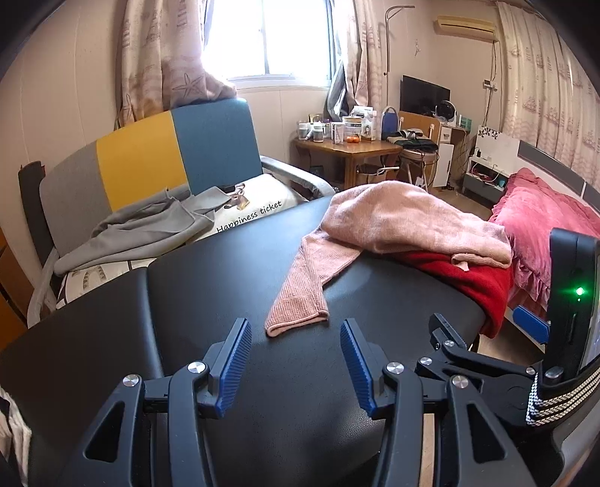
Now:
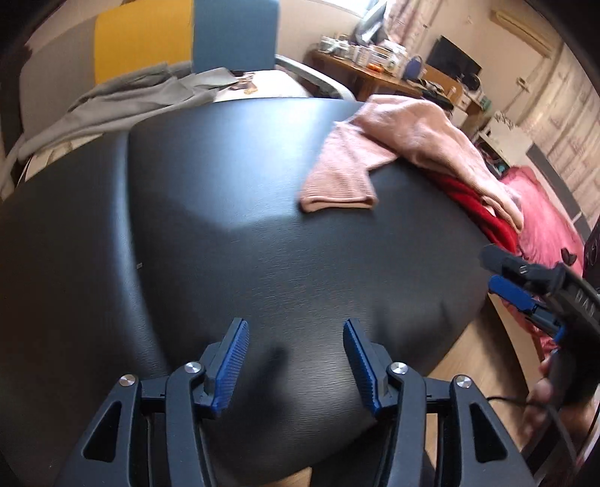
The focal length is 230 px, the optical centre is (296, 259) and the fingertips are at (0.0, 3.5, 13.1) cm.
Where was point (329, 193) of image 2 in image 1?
[288, 318]
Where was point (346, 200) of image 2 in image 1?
[303, 319]
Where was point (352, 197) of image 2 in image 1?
[308, 316]
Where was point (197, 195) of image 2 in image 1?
[201, 331]
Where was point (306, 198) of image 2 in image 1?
[269, 327]
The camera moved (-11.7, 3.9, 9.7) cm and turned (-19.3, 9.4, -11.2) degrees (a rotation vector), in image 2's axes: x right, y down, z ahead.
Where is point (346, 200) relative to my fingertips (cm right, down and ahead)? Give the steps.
In image 1: (303, 319)
Lens distortion: small
Without the rotation = (303, 319) rotated by (19.3, -9.4, 11.2) degrees = (261, 237)
Parallax in x = 261 − 346 = -85 px
Pixels from centre = 261 − 296 = -35 px
Depth = (focal length × move right − pixels from centre × move ahead) ÷ parallax = (230 × (-11.7) − (-35) × 9.7) ÷ (-85) = (-2691 − (-339.5)) ÷ (-85) = -2351.5 ÷ (-85) = 27.7 cm
Right of the camera ≈ 6.2 cm
Down from the camera ≈ -7.4 cm
Offset = (right, down, depth) − fingertips = (6.2, -7.4, 27.7) − (0.0, 3.5, 13.1) = (6.2, -10.9, 14.6) cm
Between the fingers? no
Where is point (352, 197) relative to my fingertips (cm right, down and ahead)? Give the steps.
In image 1: (308, 316)
Lens distortion: small
Without the rotation = (308, 316) rotated by (19.3, -9.4, 11.2) degrees = (267, 235)
Parallax in x = 267 − 352 = -85 px
Pixels from centre = 267 − 296 = -29 px
Depth = (focal length × move right − pixels from centre × move ahead) ÷ parallax = (230 × (-11.7) − (-29) × 9.7) ÷ (-85) = (-2691 − (-281.3)) ÷ (-85) = -2409.7 ÷ (-85) = 28.3 cm
Right of the camera ≈ 7.2 cm
Down from the camera ≈ -7.9 cm
Offset = (right, down, depth) − fingertips = (7.2, -7.9, 28.3) − (0.0, 3.5, 13.1) = (7.2, -11.4, 15.2) cm
Between the fingers? no
